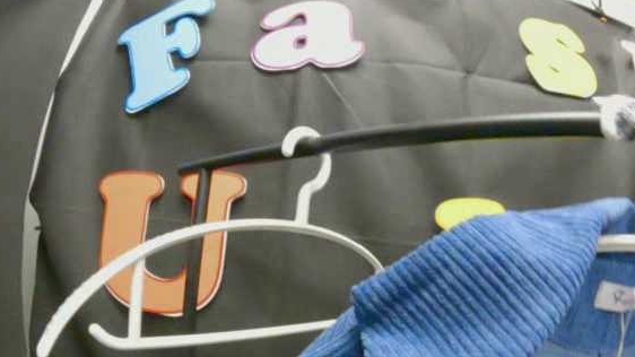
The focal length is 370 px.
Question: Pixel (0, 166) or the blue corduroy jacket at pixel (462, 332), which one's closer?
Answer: The blue corduroy jacket at pixel (462, 332).

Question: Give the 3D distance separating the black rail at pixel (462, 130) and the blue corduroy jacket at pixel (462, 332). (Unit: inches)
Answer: Close to 5.8 inches.

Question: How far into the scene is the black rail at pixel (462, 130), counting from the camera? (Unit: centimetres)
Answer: Around 20.9 centimetres.

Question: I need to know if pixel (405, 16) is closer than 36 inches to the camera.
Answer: yep

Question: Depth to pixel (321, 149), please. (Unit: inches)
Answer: I'd estimate 11.1 inches.

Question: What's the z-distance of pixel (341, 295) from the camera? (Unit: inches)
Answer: Pixel (341, 295) sits about 20.9 inches away.

